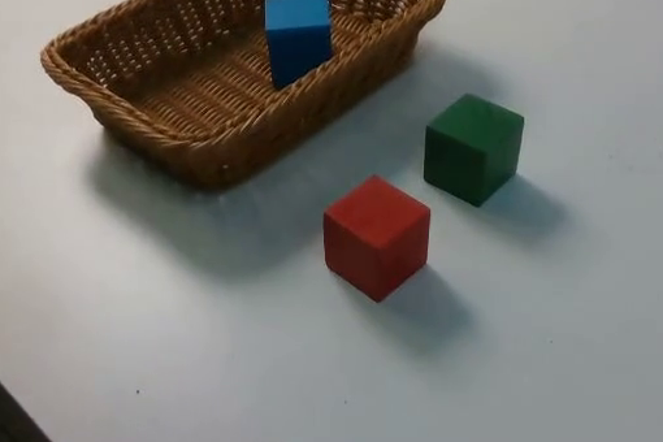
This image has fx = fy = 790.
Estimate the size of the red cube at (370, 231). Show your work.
Physical size ≈ 7.2 cm
Edge pixels: (333, 206), (420, 267)
Apparent size = √((420 - 333)² + (267 - 206)²) = 106 px
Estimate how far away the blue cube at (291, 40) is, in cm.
62.4
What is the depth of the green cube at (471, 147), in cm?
54.6
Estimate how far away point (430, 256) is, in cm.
53.6
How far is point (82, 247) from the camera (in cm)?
55.6
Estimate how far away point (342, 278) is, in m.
0.53
